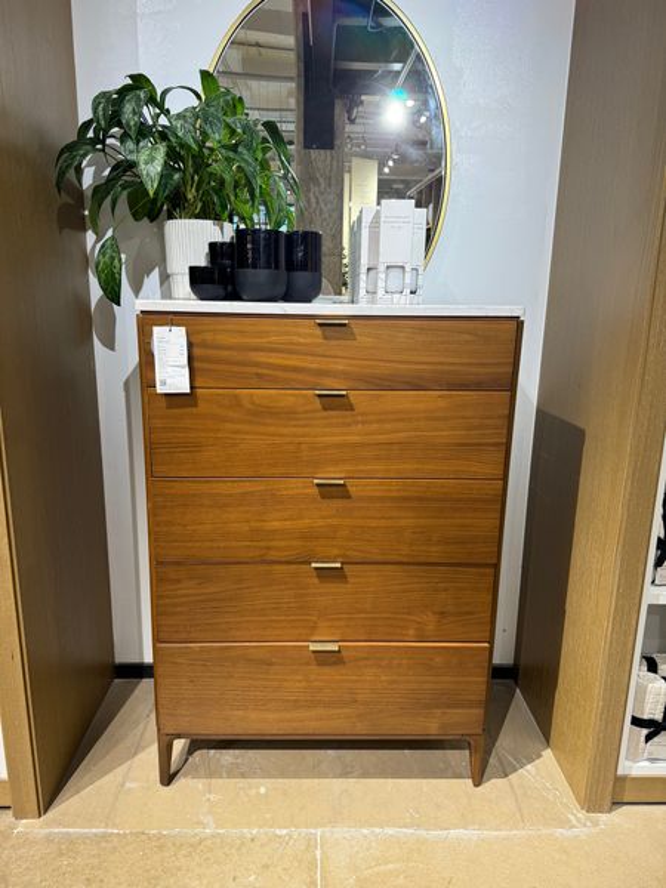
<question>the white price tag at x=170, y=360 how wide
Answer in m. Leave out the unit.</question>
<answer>0.07</answer>
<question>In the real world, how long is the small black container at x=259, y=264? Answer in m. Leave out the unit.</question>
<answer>0.18</answer>
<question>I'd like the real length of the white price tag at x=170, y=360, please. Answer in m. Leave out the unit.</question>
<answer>0.15</answer>
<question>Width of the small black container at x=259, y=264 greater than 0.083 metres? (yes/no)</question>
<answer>yes</answer>
